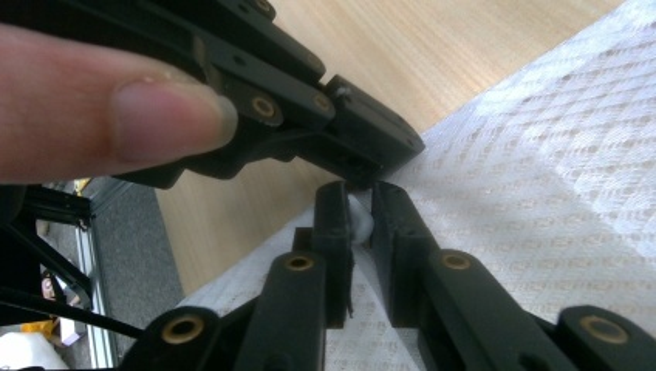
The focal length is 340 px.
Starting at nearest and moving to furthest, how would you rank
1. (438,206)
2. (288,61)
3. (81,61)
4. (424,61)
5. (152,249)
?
(81,61) → (288,61) → (438,206) → (424,61) → (152,249)

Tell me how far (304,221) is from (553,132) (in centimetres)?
9.2

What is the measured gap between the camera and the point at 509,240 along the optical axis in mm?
107

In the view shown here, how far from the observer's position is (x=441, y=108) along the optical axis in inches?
5.19

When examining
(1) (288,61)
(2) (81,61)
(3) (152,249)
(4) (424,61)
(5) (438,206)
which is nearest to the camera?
(2) (81,61)

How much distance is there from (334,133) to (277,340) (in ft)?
0.213

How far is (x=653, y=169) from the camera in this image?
9.6 centimetres

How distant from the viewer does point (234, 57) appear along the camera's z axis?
0.079 meters

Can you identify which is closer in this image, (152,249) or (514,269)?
(514,269)

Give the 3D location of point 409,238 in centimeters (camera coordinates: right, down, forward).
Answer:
(1.6, 1.1, 6.7)

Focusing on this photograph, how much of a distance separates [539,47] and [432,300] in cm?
11.3

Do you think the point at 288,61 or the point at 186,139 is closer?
the point at 186,139

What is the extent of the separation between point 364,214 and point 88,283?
3.979ft

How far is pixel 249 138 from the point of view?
0.257ft

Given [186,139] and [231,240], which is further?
[231,240]

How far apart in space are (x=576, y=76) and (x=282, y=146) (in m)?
0.101

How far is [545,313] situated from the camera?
0.099m

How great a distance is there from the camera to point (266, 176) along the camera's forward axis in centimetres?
15.5

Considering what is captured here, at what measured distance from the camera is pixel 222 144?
2.71 inches

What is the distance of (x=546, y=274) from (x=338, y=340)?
71mm

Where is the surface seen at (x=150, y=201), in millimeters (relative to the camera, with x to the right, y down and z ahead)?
(-536, 50, 1017)

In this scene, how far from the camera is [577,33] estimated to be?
0.117 metres

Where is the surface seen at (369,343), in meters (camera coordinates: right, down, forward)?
(0.014, 0.055, 0.115)
